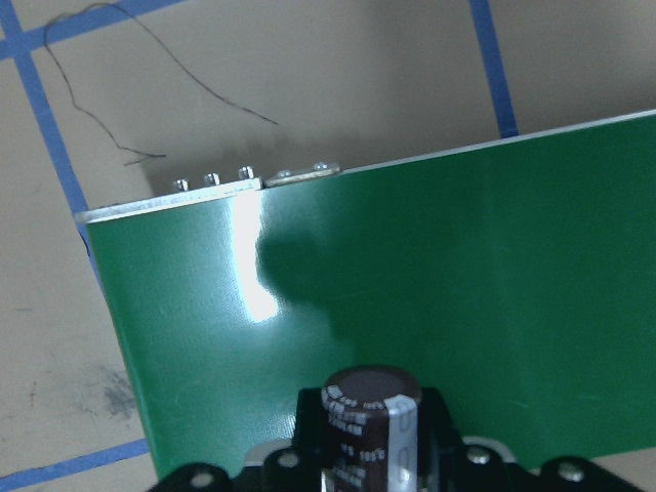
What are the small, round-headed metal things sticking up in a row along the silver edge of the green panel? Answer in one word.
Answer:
Screws
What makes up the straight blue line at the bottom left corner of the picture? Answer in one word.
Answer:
Tape
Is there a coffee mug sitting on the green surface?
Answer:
No, there is no coffee mug there.
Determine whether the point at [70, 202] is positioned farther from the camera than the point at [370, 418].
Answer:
Yep
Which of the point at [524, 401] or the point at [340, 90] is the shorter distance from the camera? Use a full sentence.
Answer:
Between the point at [524, 401] and the point at [340, 90], the one closer to the camera is the point at [524, 401].
